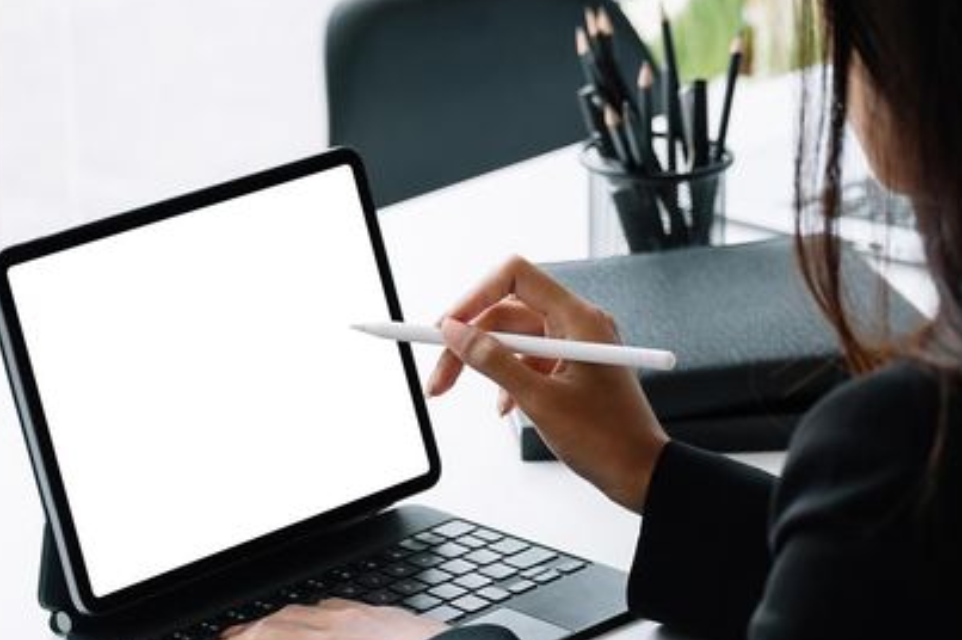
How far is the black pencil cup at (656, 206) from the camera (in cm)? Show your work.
Opposite edges: (578, 160), (734, 160)
Actual size across the line of sight ≈ 12.0 cm
Size in pixels = 734 − 578 = 156 px
Focal length ≈ 2350 px
Distance from the camera = focal length × actual size / size in pixels = 2350 × 12.0 / 156 = 180.8 cm
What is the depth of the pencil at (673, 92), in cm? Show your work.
Opposite edges: (663, 15), (679, 169)
Actual size across the line of sight ≈ 12.0 cm
Size in pixels = √((679 − 663)² + (169 − 15)²) = 155 px
Distance from the camera = focal length × actual size / size in pixels = 2350 × 12.0 / 155 = 181.9 cm
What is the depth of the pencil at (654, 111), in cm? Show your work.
Opposite edges: (645, 62), (658, 173)
Actual size across the line of sight ≈ 8.5 cm
Size in pixels = √((658 − 645)² + (173 − 62)²) = 112 px
Distance from the camera = focal length × actual size / size in pixels = 2350 × 8.5 / 112 = 178.3 cm
